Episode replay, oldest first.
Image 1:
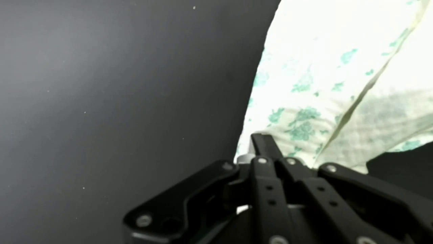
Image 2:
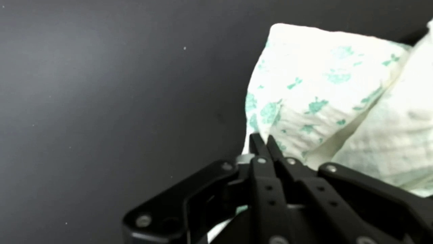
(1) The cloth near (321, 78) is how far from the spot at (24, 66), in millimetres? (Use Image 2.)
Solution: roughly 197 mm
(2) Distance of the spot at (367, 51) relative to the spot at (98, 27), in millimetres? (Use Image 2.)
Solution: roughly 167 mm
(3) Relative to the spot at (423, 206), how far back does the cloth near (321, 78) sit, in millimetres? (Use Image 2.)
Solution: roughly 58 mm
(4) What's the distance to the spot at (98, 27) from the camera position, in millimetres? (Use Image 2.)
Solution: roughly 159 mm
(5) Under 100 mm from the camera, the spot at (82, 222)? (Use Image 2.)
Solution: no
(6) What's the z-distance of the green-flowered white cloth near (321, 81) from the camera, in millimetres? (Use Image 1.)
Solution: roughly 156 mm
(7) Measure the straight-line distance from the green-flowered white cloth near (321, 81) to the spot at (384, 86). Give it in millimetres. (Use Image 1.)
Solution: roughly 38 mm
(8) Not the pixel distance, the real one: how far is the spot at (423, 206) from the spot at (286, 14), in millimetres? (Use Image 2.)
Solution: roughly 120 mm
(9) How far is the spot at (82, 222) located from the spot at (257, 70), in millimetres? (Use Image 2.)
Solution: roughly 194 mm
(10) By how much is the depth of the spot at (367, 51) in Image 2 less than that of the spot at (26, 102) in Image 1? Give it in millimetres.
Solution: 47 mm
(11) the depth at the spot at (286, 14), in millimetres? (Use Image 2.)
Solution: roughly 152 mm
